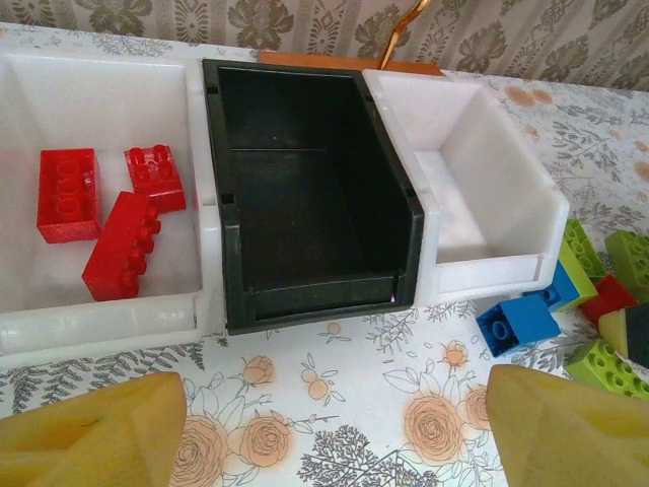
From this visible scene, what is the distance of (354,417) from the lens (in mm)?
242

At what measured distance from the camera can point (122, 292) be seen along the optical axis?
8.98 inches

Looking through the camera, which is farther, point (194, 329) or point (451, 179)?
point (451, 179)

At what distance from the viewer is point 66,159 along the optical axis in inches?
10.38

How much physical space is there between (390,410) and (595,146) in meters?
0.438

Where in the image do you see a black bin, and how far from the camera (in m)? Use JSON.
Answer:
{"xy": [305, 294], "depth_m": 0.235}

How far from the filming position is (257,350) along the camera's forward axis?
251mm

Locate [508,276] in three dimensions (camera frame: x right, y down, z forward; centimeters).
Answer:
(13.1, 2.4, 28.6)

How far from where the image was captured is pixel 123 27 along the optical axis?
39.6 cm

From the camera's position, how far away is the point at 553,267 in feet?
0.967

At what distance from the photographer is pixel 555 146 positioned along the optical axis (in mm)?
463

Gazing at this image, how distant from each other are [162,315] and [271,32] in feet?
1.149

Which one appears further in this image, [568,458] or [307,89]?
[307,89]

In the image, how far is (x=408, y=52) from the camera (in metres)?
0.484

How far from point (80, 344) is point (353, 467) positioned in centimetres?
16.3

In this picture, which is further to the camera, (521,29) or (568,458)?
(521,29)

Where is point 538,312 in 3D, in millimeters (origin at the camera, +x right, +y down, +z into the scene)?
(151, 49, 281)

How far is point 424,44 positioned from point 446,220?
0.851ft

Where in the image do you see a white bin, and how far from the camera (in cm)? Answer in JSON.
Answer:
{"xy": [208, 254], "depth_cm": 20.6}
